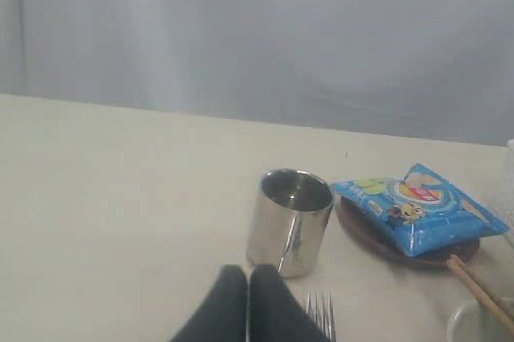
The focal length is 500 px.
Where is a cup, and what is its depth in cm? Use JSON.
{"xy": [286, 222], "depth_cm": 42.4}
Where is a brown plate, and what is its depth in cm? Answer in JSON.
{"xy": [376, 240], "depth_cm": 50.8}
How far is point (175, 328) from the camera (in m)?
0.398
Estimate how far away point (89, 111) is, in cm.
69.7
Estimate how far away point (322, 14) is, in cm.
102.6
